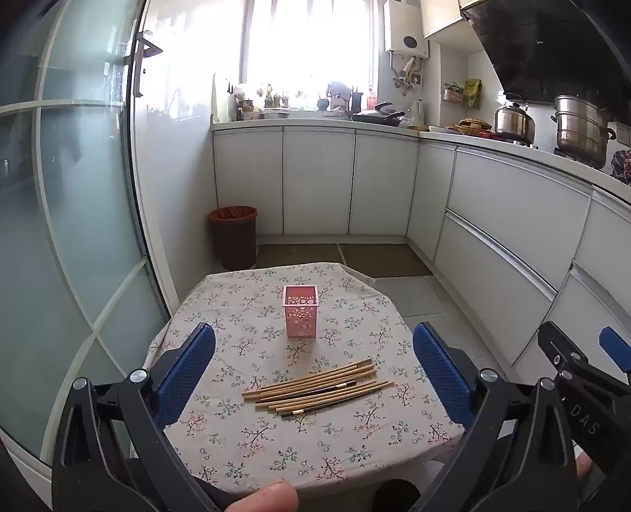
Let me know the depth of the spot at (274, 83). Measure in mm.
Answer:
1548 millimetres.
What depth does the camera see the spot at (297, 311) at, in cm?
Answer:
51 centimetres.
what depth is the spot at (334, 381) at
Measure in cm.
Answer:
44 centimetres.
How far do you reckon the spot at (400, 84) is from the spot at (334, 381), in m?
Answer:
2.05 metres.
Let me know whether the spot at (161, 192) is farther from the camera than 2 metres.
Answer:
No.
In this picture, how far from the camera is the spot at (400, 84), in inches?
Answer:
59 inches.
